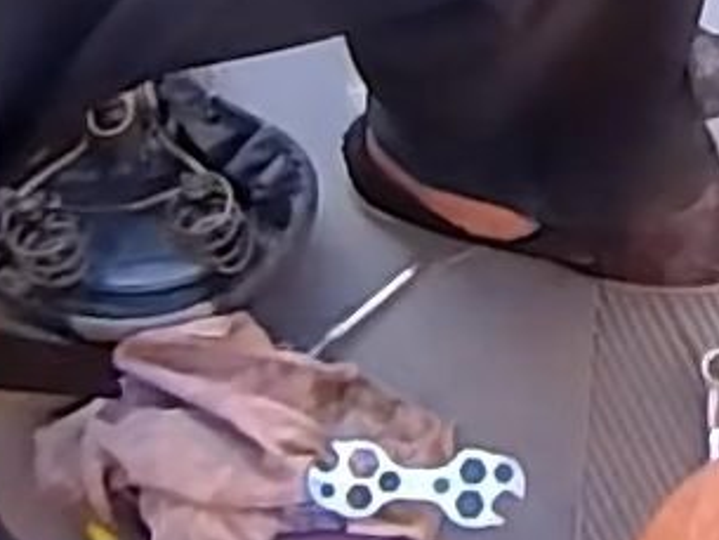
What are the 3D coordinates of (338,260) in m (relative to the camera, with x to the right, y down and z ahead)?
(-0.012, -0.006, 0.827)

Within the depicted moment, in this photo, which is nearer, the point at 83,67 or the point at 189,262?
the point at 83,67

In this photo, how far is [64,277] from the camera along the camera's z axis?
81.6 centimetres

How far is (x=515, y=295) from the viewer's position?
832 mm

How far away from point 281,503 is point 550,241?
0.218 metres

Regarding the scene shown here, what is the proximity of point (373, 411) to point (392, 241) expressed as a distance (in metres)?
0.104

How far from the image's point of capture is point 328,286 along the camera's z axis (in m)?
0.827

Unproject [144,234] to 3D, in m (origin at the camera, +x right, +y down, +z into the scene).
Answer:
(-0.127, -0.021, 0.823)

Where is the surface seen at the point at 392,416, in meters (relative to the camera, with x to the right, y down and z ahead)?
(0.020, 0.088, 0.821)

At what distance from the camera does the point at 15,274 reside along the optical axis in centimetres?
81.5

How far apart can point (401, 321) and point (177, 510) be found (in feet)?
0.566

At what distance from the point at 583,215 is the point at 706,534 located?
511mm

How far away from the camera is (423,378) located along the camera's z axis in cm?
82.4

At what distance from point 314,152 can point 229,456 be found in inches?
7.22

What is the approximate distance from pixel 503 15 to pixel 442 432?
1.341ft

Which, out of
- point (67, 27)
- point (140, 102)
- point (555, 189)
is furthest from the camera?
point (140, 102)

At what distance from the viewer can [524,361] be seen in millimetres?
826

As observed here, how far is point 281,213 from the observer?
808mm

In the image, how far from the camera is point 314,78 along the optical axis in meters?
0.788

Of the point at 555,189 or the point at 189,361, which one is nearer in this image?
the point at 555,189

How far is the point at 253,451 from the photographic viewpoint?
79.6 cm

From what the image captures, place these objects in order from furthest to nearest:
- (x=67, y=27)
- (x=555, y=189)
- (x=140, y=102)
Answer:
(x=140, y=102) → (x=555, y=189) → (x=67, y=27)

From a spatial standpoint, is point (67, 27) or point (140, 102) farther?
point (140, 102)
